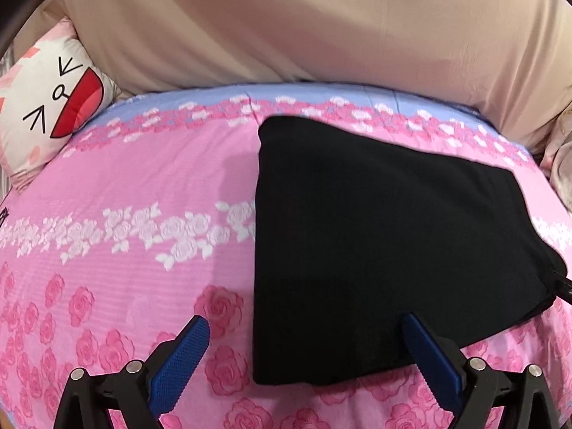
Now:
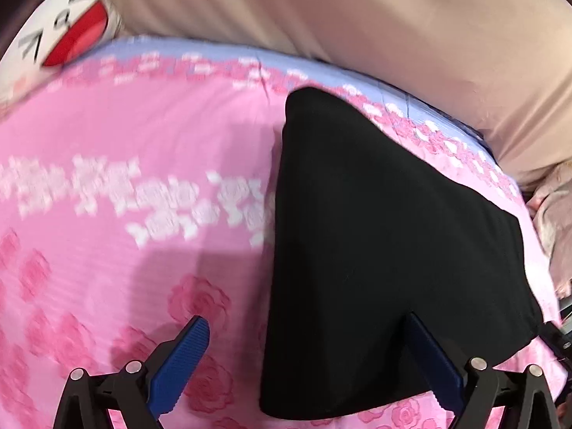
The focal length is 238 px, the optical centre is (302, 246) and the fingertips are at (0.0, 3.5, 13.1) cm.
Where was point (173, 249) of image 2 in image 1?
[195, 267]
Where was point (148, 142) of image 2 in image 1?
[163, 187]
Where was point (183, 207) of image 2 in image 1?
[199, 234]
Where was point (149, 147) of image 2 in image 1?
[165, 191]
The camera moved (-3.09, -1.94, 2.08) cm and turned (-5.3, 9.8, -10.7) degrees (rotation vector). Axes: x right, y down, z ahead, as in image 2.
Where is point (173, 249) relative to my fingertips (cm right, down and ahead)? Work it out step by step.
In image 1: (195, 267)
Lens distortion: too large to triangulate
Depth ~ 13.8 cm
Right of the camera ~ -8.3 cm
Down from the camera ~ 0.1 cm
Offset = (right, down, depth) - fingertips = (-8.3, 0.1, 13.8) - (0.0, 3.5, 13.1) = (-8.3, -3.4, 0.7) cm
Between the fingers? no
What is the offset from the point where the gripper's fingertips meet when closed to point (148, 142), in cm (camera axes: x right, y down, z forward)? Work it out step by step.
In image 1: (163, 187)
Lens distortion: too large to triangulate
Depth ~ 17.2 cm
Right of the camera ~ -14.4 cm
Down from the camera ~ -9.8 cm
Offset = (right, down, depth) - fingertips = (-14.4, -9.8, 17.2) - (0.0, 3.5, 13.1) = (-14.4, -13.3, 4.1) cm
Between the fingers? no
